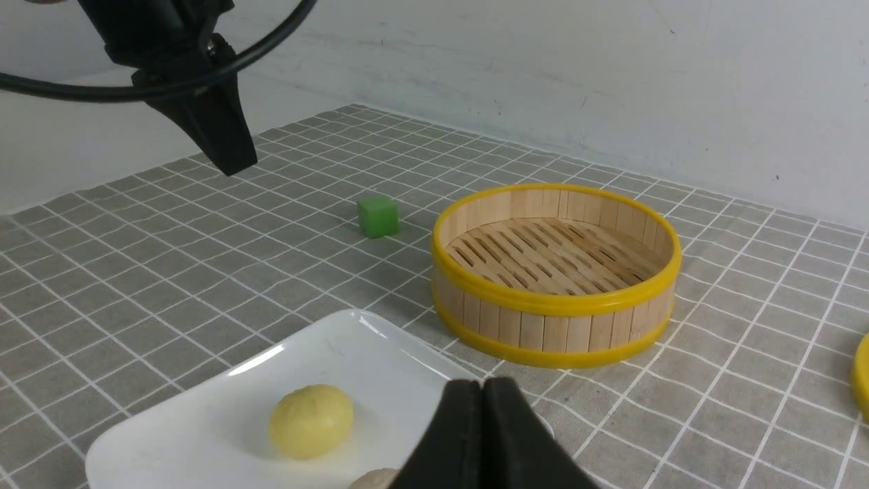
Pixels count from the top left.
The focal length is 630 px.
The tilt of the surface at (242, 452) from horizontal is 2°.
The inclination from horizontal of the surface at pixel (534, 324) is 86°.
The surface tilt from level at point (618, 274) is 1°.
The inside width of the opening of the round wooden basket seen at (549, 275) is 210 mm.
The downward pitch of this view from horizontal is 29°.
